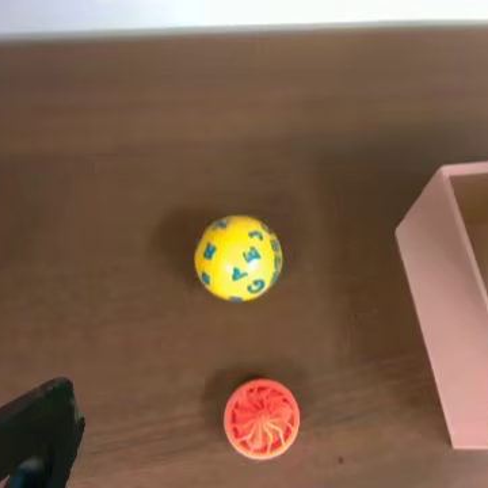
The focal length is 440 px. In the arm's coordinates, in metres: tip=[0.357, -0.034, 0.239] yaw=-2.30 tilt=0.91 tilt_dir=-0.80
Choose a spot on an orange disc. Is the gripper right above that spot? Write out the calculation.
Orange disc: at (262, 416)
Spot straight below the gripper: (261, 438)
Gap right in the image ≈ 0.000 m
Gap up in the image ≈ 0.013 m
Image right, in the arm's axes = (cos(yaw), sin(yaw)) = (cos(-2.30), sin(-2.30)) = (-0.666, -0.746)
Image up, in the arm's axes = (-sin(yaw), cos(yaw)) = (0.746, -0.666)
Move = gap right × image right + gap up × image up = 0.000 × (-0.666, -0.746) + 0.013 × (0.746, -0.666) = (0.010, -0.009) m
Target = tip + move = (0.357, -0.034) + (0.010, -0.009) = (0.367, -0.043) m
Length of the move = √(0.010² + (-0.009)²) = 0.013 m
Lined up (within 0.02 m)? 0.013 < 0.02, so yes
